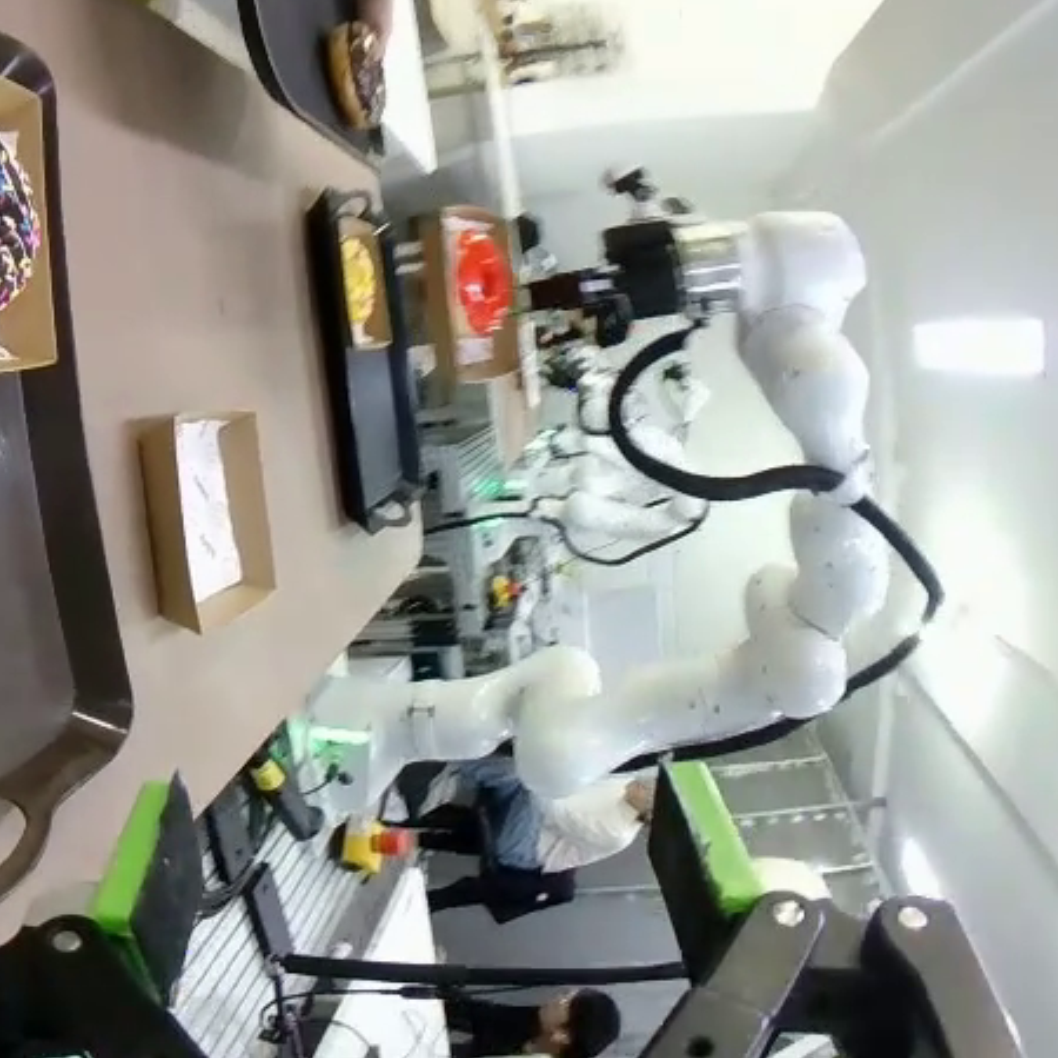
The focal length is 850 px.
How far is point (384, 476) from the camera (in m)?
1.05
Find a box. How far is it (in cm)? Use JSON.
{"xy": [165, 473], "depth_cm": 52.3}
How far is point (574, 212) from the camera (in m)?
4.43
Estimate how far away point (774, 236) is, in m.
0.70
